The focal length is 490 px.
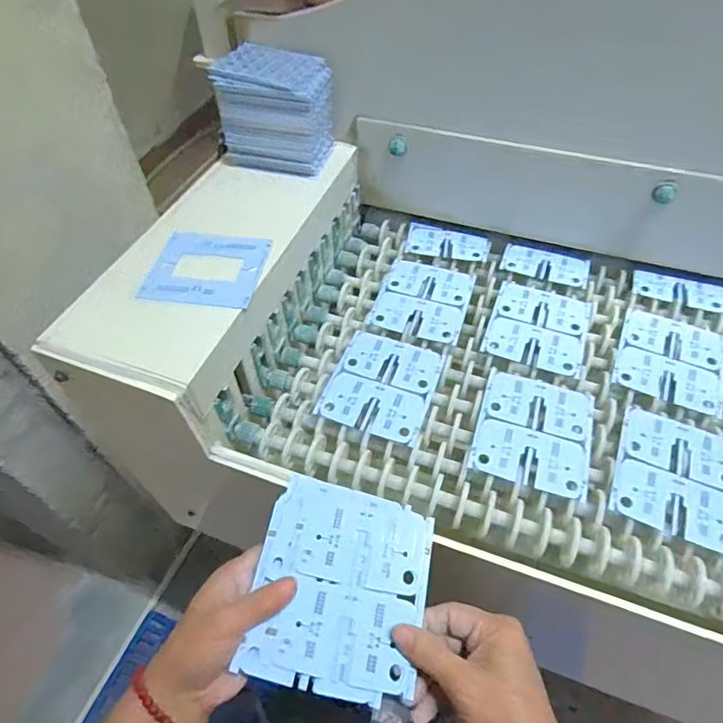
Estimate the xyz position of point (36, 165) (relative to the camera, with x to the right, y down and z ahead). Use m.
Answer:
(-0.419, -0.253, 0.634)

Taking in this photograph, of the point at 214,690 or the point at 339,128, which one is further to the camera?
the point at 339,128

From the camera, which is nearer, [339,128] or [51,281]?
[339,128]

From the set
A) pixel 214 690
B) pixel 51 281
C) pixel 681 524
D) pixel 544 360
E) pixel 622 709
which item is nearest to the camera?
pixel 214 690

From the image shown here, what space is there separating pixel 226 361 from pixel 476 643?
11.87 inches

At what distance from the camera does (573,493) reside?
0.43 m

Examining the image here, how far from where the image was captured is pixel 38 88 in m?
0.63

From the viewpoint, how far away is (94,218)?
0.73 meters

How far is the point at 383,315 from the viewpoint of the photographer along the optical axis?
0.57 m

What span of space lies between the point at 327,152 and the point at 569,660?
1214mm

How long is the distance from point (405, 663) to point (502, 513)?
0.16m

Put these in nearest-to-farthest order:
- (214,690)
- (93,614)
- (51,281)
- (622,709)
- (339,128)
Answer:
(214,690) → (339,128) → (51,281) → (622,709) → (93,614)

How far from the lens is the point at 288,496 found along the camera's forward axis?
1.349 ft

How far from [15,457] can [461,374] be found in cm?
71.8

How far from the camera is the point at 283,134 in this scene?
55.3 cm

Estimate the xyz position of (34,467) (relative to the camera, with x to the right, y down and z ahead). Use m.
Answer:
(-0.550, 0.177, 0.827)

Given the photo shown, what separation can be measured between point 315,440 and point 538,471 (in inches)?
8.29

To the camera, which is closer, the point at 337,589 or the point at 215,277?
the point at 337,589

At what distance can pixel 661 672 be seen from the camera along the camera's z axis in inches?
42.61

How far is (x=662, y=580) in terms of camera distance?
409mm

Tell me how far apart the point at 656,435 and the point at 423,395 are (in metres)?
0.22

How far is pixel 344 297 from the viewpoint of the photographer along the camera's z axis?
1.972 ft

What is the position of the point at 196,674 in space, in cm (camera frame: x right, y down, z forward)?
(-11.3, 21.4, 33.7)
